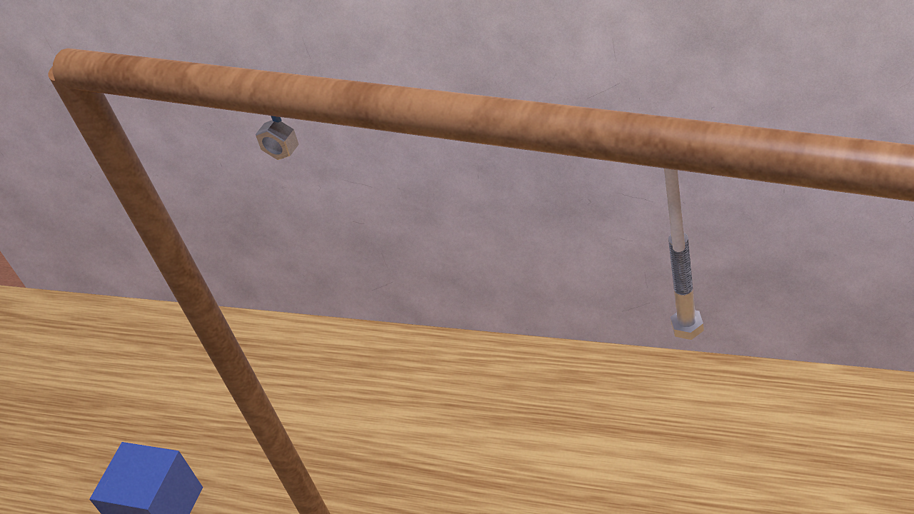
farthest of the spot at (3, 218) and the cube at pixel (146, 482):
the spot at (3, 218)
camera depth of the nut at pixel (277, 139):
312 mm
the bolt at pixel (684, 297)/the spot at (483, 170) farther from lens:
the spot at (483, 170)
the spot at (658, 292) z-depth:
961 mm
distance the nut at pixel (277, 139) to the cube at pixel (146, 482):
426 mm
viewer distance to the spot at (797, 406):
673 mm
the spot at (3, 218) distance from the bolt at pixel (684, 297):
1002 mm
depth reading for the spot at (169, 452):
694 mm
